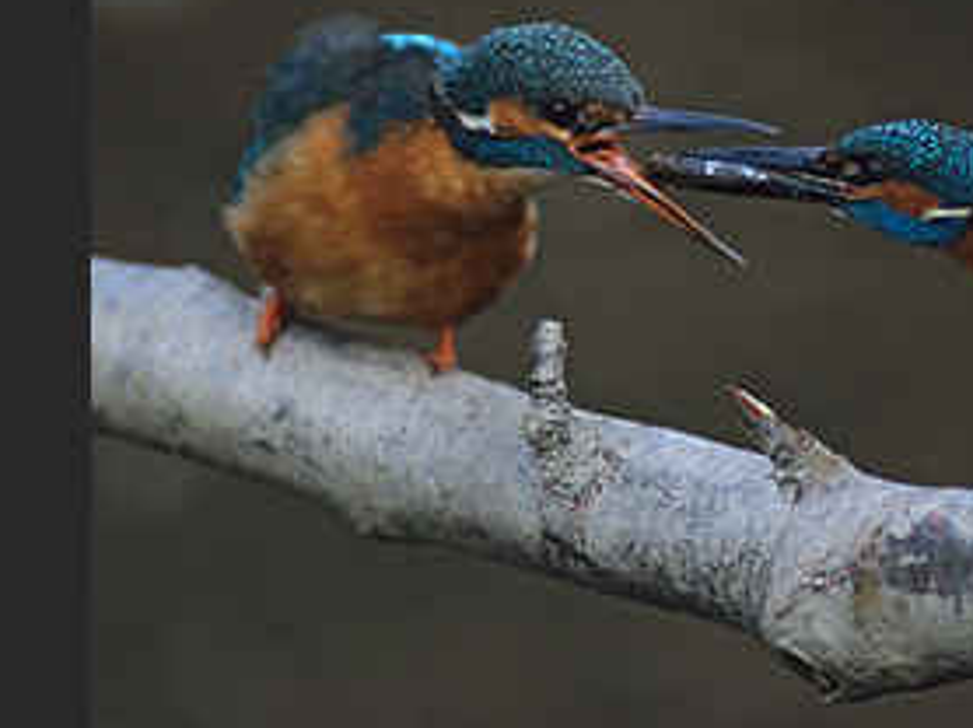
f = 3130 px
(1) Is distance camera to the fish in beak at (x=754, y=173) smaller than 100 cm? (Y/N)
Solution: Y
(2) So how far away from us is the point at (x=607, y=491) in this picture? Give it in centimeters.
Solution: 66.9 cm, roughly.
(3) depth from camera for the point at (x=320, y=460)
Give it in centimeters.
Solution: 74.3 cm.
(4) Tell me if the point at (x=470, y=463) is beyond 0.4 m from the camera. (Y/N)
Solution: Y
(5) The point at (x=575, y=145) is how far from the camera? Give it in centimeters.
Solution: Looks like 65.3 cm.
